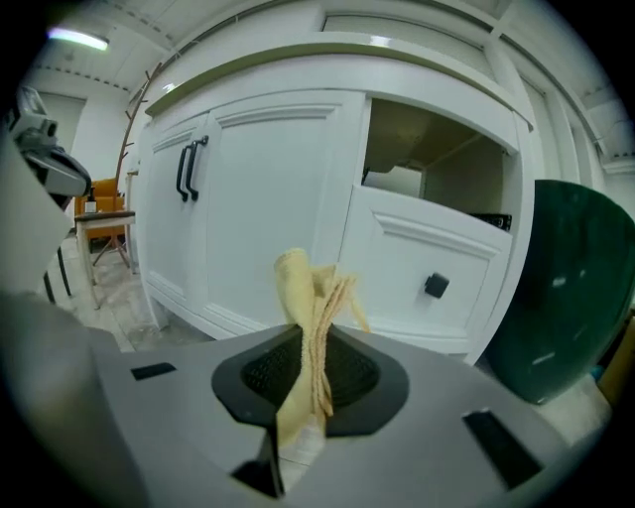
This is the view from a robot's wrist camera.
Question: What's the distance to the drawer at column 438, row 274 from the camera position (centimetres)?
Answer: 16.9

Question: How far apart, point to point, are pixel column 323, row 157 and the drawer at column 438, row 274 (centimetres)?
Answer: 22.1

Question: Could you estimate how far pixel column 323, row 157 is from the camera (centimetres)?
Answer: 18.2

Question: If I drew a straight line from pixel column 338, row 141 to pixel column 228, row 305, how long would it be (centimetres)?
Answer: 33.7

Question: Does the camera see pixel column 348, row 207 from a shorter distance than pixel column 228, row 305?
Answer: Yep.

